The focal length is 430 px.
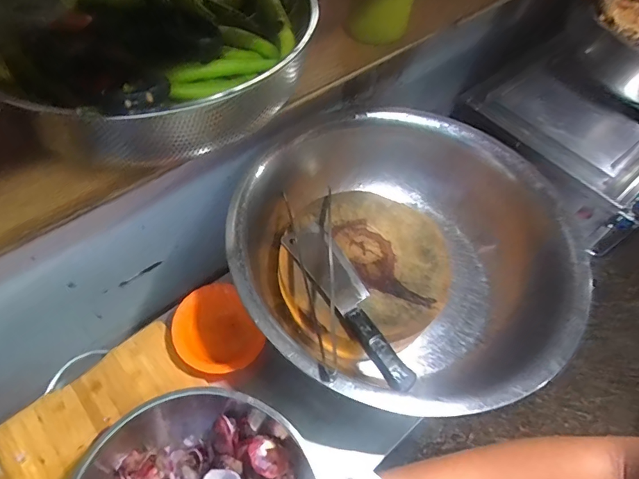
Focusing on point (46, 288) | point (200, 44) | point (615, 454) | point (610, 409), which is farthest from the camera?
point (610, 409)

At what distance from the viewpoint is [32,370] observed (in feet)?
2.901

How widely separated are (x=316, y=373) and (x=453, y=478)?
0.211 m

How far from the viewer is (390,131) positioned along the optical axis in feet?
2.947

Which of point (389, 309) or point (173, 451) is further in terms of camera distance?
point (389, 309)

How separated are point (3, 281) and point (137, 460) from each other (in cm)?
52.8

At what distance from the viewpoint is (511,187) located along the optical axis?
2.796ft

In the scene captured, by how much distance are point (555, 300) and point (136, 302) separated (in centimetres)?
80.9

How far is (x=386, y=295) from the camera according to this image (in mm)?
737

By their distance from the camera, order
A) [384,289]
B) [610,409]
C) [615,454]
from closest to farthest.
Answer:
[615,454] → [384,289] → [610,409]

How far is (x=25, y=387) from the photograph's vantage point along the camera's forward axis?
887mm

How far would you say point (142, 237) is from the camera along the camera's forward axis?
0.869 meters

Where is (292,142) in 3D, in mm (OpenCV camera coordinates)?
(-53, -182, 808)

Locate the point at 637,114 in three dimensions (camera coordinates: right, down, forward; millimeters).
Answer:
(650, -256, 942)

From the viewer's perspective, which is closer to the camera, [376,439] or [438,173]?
[376,439]

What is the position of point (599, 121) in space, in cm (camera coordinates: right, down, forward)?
(54.7, -23.2, 89.3)

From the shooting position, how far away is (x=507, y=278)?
2.747 ft

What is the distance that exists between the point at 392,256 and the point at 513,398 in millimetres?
297

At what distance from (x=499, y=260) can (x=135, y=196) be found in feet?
2.364

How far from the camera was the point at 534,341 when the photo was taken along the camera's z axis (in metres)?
0.737

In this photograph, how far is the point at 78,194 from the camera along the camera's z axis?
317 millimetres

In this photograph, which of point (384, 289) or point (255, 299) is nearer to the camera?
point (255, 299)

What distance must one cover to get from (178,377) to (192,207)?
34.9 cm
